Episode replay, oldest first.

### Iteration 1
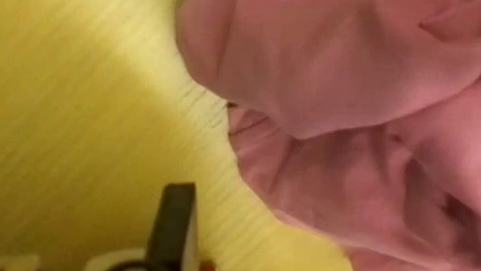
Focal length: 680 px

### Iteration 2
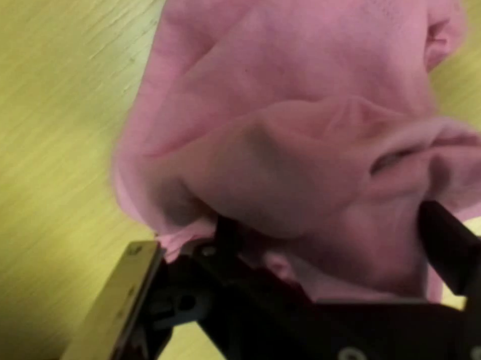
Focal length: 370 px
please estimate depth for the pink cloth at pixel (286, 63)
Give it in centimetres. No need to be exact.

Roughly 17 cm from the viewpoint.

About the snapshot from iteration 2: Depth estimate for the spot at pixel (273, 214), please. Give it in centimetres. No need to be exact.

14 cm or so.

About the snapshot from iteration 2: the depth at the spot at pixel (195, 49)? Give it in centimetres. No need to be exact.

18 cm, roughly.

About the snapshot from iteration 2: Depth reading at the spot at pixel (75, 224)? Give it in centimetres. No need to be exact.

About 21 cm from the camera.

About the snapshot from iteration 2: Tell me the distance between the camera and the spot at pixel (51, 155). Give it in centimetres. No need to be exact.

The spot at pixel (51, 155) sits about 20 cm away.

